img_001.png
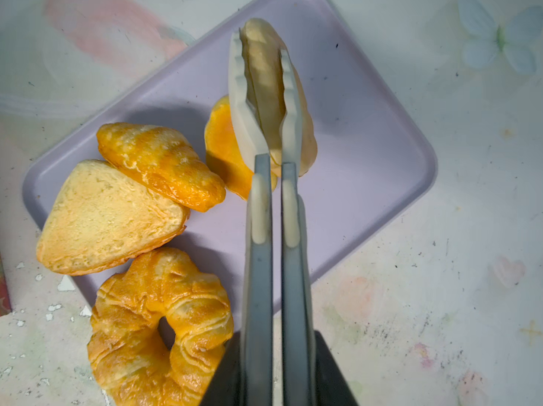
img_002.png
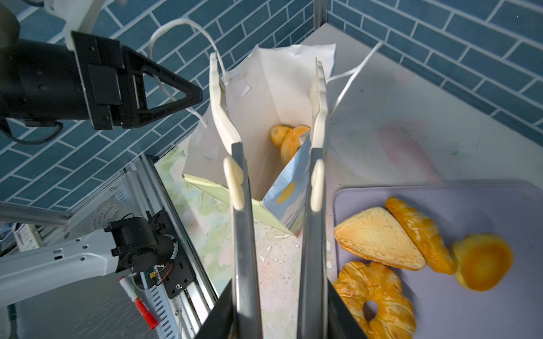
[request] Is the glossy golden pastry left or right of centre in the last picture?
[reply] Right.
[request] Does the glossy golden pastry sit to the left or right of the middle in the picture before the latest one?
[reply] Left.
